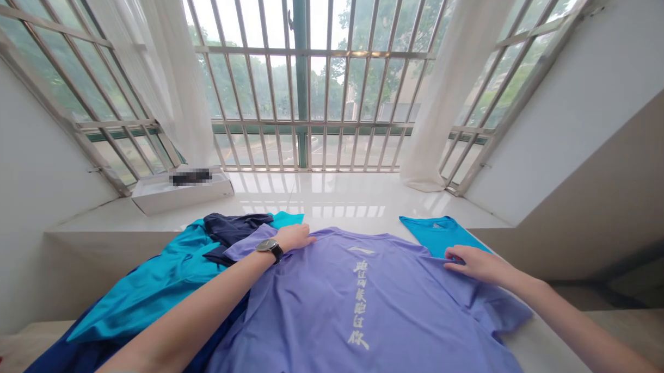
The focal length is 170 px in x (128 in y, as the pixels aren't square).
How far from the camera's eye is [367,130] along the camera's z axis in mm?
1048

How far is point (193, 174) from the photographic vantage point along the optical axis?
0.90 metres

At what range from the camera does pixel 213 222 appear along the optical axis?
0.51 metres

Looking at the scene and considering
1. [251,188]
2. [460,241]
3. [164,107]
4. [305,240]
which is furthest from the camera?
[251,188]

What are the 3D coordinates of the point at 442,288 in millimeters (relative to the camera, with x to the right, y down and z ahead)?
(235, 289, 381)

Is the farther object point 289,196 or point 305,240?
point 289,196

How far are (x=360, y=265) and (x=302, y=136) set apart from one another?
3.339ft

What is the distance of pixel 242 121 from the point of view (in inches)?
38.12

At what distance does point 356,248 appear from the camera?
0.48 m

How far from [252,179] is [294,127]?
0.61m

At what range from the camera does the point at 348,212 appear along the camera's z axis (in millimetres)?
1542

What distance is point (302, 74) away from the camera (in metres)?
0.88

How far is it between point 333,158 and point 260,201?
84.7 centimetres

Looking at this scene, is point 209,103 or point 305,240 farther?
point 209,103

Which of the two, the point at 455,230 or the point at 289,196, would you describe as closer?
the point at 455,230

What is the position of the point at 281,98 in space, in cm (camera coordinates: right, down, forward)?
(-30.5, -70.3, 98.1)

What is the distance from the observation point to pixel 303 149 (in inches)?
45.65

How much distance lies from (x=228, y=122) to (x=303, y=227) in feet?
3.28

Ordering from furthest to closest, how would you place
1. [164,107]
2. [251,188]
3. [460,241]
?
[251,188], [164,107], [460,241]

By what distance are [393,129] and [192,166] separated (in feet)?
4.53

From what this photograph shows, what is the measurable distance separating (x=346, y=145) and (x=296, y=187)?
0.58m

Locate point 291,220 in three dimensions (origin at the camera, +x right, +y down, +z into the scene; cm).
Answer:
(-13.9, 15.3, 56.9)

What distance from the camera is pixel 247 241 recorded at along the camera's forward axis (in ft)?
1.32
